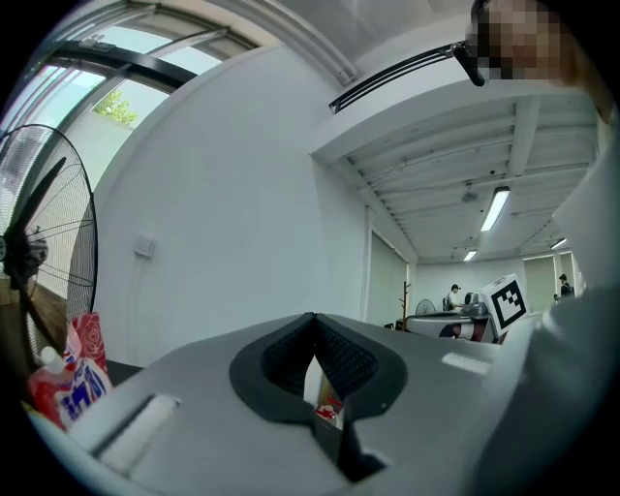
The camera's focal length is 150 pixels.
(1) Camera distance of pixel (392, 273) in inches? Tell me briefly.
Solution: Maybe 118.8 inches.
(2) Estimate the camera's range to pixel (273, 150). Measure in inches. Tell me briefly.
Solution: The depth is 35.9 inches.
(3) Is pixel (288, 185) in front of pixel (441, 206), as seen from the camera?
Solution: Yes
(4) How much distance separates the camera from pixel (329, 239) in inches? Tell me briefly.
Solution: 49.5 inches, roughly.
(5) Guess how far pixel (258, 305) is from the lens. Measure in inches. Tell me briefly.
Solution: I'd say 30.0 inches.
(6) Pixel (231, 166) — depth in inches? Tell me briefly.
Solution: Roughly 27.7 inches.
